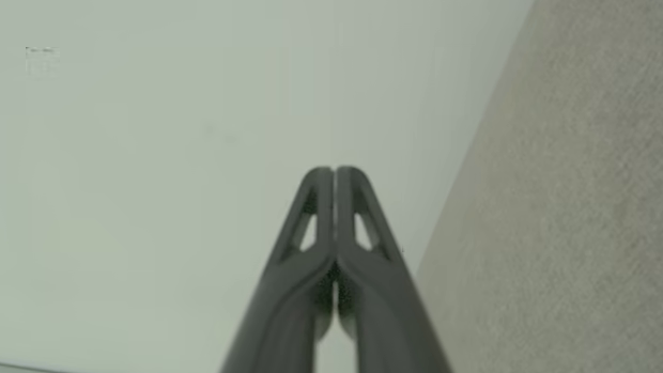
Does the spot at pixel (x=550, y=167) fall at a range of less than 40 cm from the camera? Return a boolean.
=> True
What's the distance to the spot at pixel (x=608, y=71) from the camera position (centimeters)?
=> 25.7
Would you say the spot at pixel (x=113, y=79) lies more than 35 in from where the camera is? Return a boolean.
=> False
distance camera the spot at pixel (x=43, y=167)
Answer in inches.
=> 30.4
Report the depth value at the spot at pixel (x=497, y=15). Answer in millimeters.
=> 586
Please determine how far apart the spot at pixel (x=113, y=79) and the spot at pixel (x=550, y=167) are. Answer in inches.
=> 22.3
